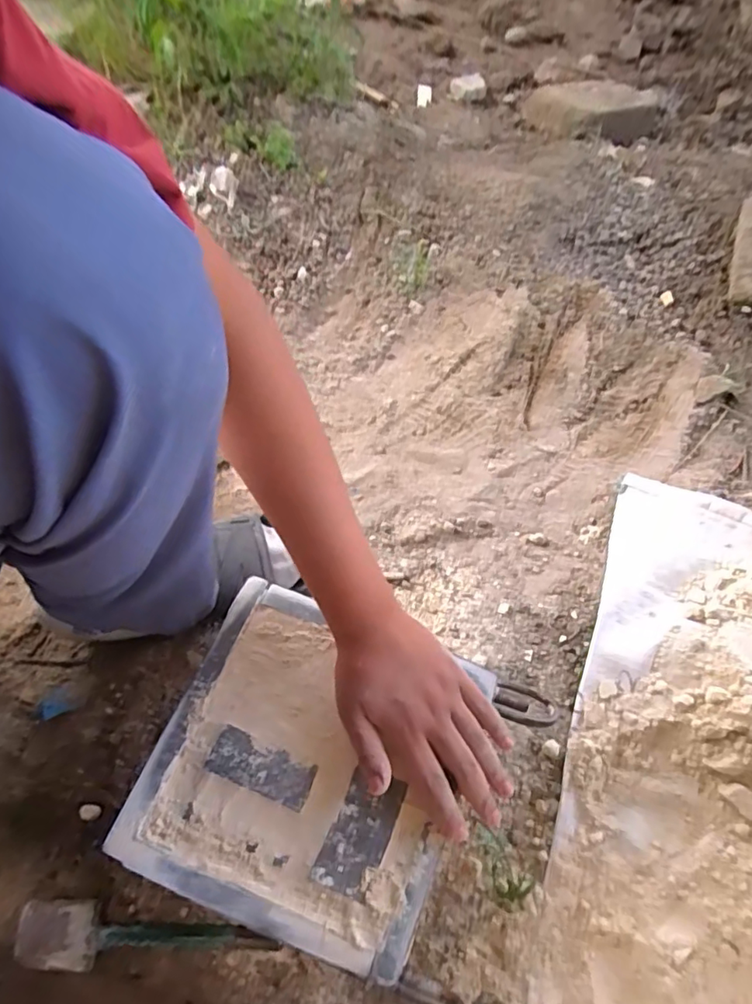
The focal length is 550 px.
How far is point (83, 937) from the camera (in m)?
0.491
